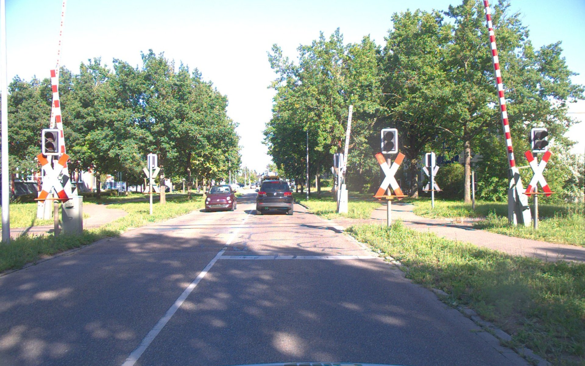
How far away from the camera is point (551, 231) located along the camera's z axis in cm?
1297

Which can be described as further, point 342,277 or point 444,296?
point 342,277

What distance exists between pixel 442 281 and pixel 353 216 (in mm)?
13609

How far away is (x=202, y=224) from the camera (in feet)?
61.2

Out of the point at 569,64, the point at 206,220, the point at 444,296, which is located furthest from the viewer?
the point at 569,64

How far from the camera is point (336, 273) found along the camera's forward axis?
27.2 ft

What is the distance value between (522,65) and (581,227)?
15.9 metres

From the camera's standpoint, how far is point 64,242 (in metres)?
12.0

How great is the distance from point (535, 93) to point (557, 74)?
9.29 ft

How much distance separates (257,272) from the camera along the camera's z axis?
8261 millimetres

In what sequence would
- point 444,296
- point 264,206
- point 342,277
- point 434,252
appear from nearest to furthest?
point 444,296, point 342,277, point 434,252, point 264,206

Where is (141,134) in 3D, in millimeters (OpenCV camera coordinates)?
(-9923, -2743, 31258)

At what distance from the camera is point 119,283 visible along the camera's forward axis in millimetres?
7604

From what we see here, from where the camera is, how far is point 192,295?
6.69 meters

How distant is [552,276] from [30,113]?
114 feet

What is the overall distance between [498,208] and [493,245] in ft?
38.0

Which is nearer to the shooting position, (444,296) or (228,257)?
(444,296)

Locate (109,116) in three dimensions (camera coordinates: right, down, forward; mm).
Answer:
(-11852, -3830, 31127)

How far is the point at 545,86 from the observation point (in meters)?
27.3

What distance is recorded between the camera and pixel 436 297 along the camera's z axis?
6.62 meters

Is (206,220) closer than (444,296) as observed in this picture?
No

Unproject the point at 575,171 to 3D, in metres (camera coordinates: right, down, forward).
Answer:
(19.26, -0.59, 34.02)

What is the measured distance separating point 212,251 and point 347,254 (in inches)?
122
